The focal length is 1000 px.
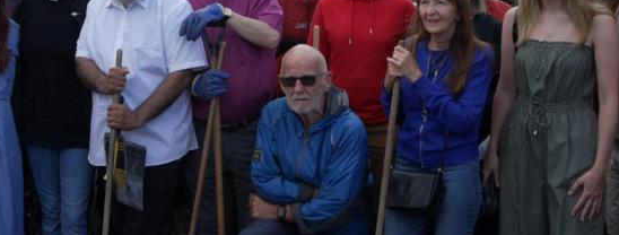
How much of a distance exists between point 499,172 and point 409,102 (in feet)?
1.90

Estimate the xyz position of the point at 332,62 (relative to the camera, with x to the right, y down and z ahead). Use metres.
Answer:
(0.12, -0.31, 5.72)

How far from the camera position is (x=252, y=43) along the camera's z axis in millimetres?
5648

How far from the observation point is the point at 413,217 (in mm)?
5114

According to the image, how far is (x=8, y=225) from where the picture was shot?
224 inches

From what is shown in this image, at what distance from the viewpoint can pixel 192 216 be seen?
5494 mm

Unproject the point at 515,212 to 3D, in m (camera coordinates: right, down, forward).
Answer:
(0.99, 0.46, 5.13)

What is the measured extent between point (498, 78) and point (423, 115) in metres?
0.62

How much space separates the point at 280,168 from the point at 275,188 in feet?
0.34

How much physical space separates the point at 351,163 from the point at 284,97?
51 cm

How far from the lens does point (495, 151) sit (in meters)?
5.26

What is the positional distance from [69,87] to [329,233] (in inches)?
67.7

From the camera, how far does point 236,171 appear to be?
18.8 ft

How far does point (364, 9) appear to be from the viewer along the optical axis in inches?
224

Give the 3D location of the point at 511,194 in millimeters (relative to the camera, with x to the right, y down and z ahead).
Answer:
(967, 372, 5135)

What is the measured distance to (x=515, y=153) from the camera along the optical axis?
5.10 metres

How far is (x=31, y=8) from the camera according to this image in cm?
572

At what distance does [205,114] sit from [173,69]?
0.39 m
